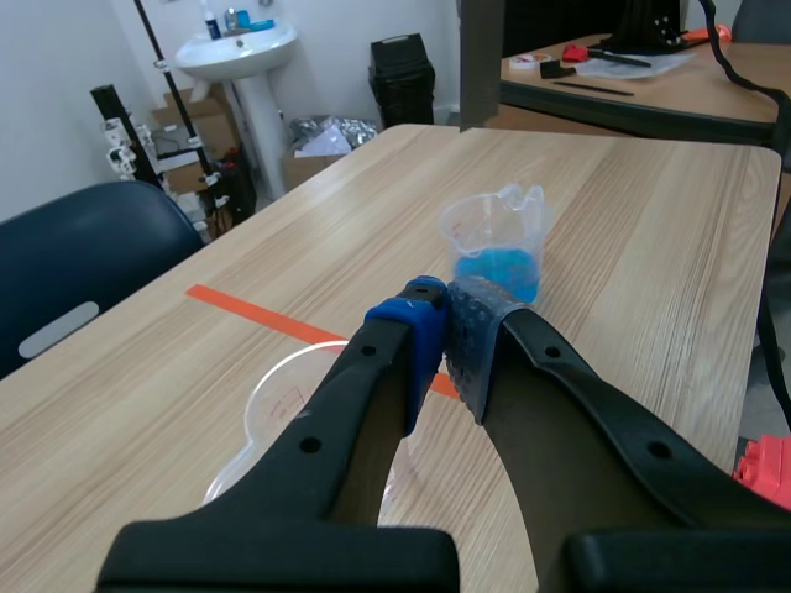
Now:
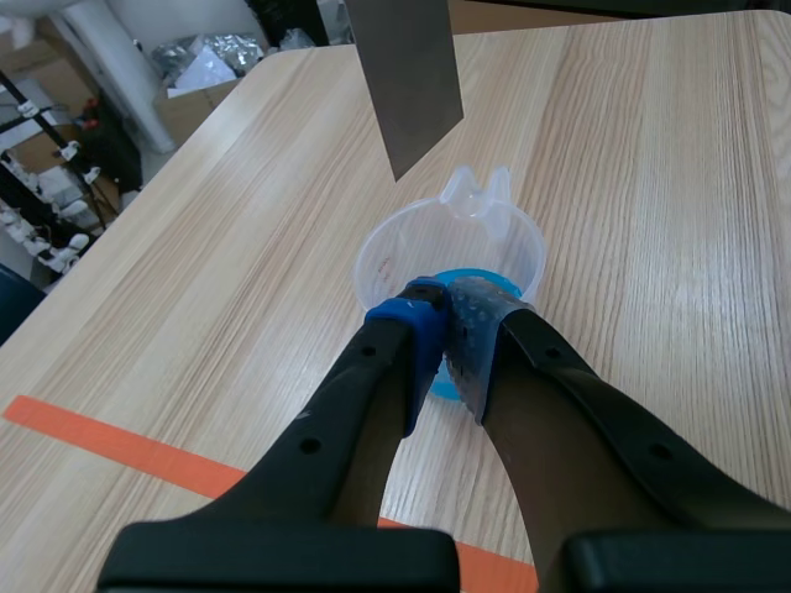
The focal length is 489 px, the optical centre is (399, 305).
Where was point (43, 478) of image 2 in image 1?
[210, 325]
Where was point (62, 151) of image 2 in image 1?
[206, 178]
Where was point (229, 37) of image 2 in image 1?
[354, 121]
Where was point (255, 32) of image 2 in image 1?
[376, 121]
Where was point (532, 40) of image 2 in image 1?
[588, 142]
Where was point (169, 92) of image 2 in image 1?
[296, 153]
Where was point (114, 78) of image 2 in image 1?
[256, 135]
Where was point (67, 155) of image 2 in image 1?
[209, 181]
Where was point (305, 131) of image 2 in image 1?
[414, 173]
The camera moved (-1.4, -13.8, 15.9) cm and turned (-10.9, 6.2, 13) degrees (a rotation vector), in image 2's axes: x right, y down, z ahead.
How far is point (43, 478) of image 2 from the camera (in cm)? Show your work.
Match in image 1: (210, 325)
Lens distortion: small
With the camera's turn undone = (210, 325) rotated by (10.9, -6.2, -13) degrees = (145, 282)
Shift in y = 282 − 478 = -196 px
Pixels from centre = 282 − 305 = -23 px
Depth = (focal length × move down − pixels from centre × move ahead) ÷ shift = (489 × (-13.8) − (-23) × 15.9) ÷ (-196) = (-6748.2 − (-365.7)) ÷ (-196) = -6382.5 ÷ (-196) = 32.6 cm
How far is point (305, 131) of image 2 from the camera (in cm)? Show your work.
Match in image 1: (414, 173)
Lens distortion: small
With the camera's turn undone = (414, 173) rotated by (10.9, -6.2, -13) degrees = (317, 72)
Shift in y = 72 − 131 = -59 px
Pixels from centre = 72 − 305 = -233 px
Depth = (focal length × move down − pixels from centre × move ahead) ÷ shift = (489 × (-13.8) − (-233) × 15.9) ÷ (-59) = (-6748.2 − (-3704.7)) ÷ (-59) = -3043.5 ÷ (-59) = 51.6 cm
